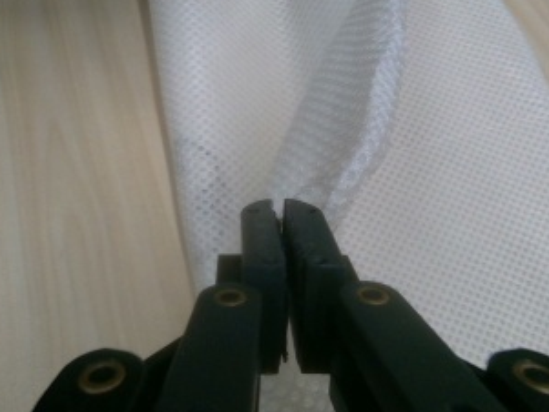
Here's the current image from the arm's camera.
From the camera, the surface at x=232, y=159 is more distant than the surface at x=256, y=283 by eleven centimetres.
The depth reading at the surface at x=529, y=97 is twenty-three centimetres.
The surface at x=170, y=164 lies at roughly nineteen centimetres from the camera.
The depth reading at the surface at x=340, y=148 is sixteen centimetres.
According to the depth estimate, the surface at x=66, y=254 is seventeen centimetres from the camera.
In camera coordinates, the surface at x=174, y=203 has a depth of nineteen centimetres.
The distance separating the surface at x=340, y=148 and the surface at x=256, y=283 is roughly ten centimetres.
